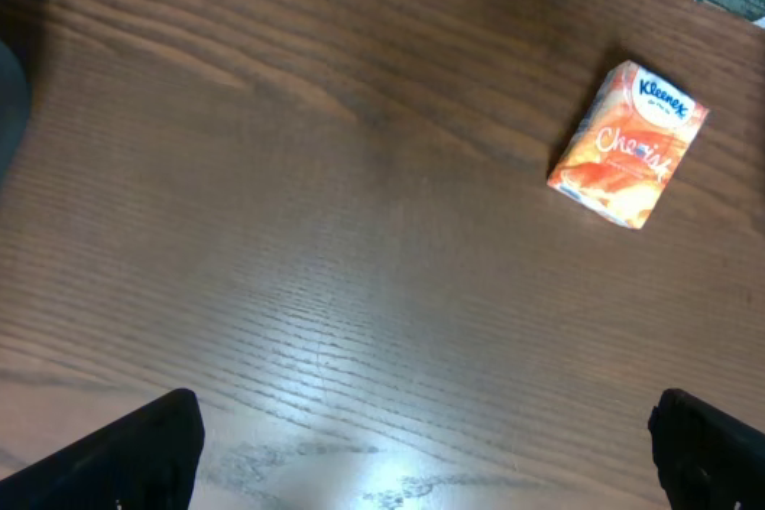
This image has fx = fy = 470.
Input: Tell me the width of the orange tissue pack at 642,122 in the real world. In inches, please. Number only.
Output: 2.1
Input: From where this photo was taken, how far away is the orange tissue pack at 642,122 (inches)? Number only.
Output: 9.4
